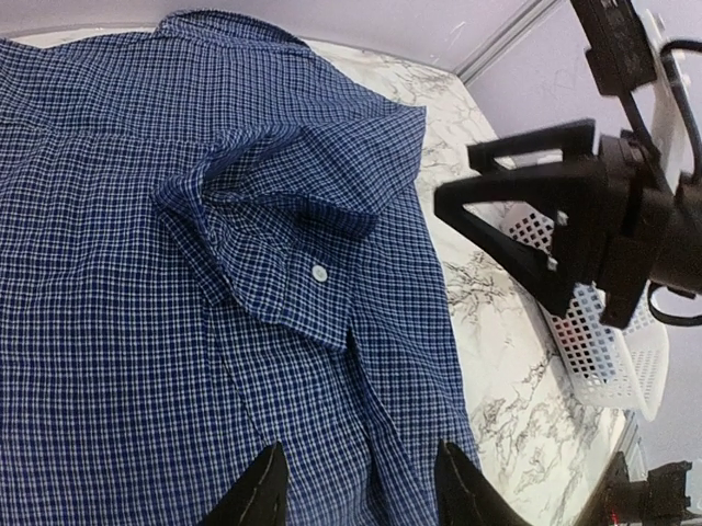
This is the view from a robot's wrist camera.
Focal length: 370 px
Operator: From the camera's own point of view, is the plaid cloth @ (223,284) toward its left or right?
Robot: left
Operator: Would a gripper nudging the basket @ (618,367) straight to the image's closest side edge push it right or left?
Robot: right
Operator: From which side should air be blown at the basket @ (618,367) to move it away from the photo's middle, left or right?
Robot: left
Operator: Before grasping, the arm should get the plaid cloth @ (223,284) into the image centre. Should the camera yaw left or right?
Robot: left
